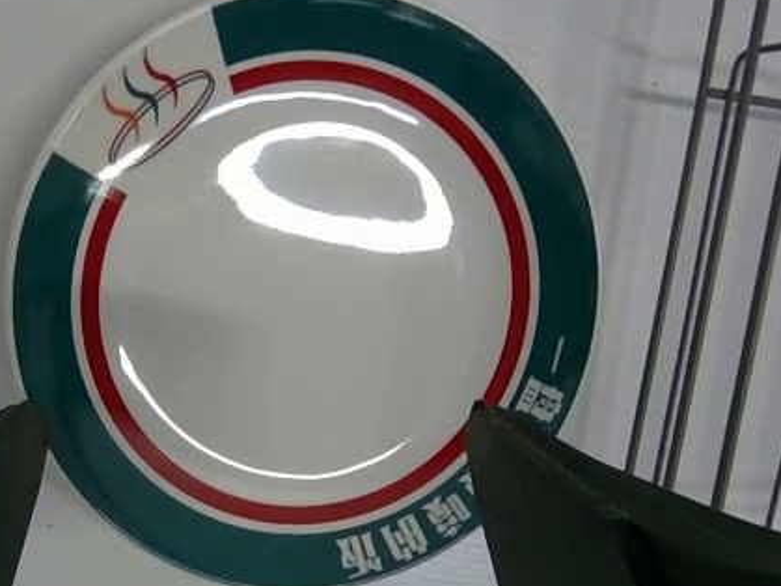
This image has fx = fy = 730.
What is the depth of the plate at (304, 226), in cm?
23.6
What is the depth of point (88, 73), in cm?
22.4
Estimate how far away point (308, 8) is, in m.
0.223
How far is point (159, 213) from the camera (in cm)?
23.5
